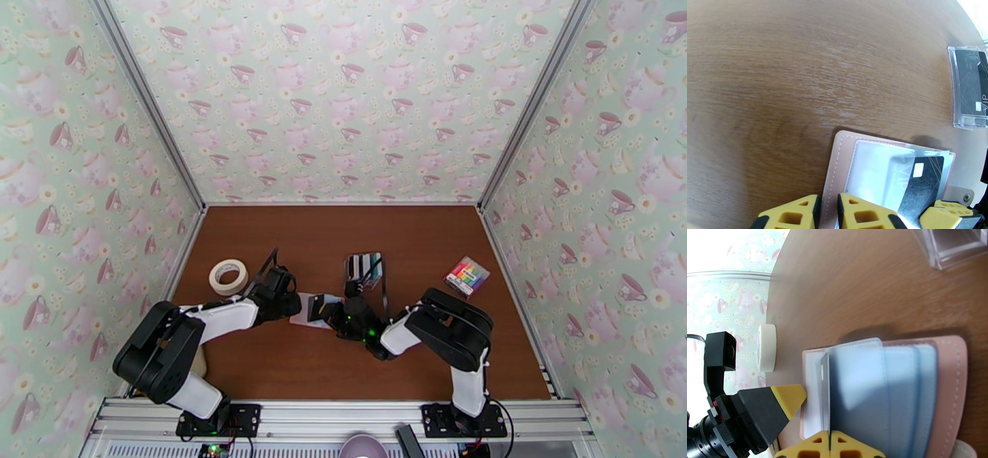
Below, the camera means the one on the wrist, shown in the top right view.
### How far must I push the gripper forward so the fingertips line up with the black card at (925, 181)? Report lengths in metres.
~0.009 metres.

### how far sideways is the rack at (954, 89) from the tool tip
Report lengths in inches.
5.6 inches right.

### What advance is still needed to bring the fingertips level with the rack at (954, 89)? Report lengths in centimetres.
~7.9 centimetres.

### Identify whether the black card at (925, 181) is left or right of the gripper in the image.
Right.

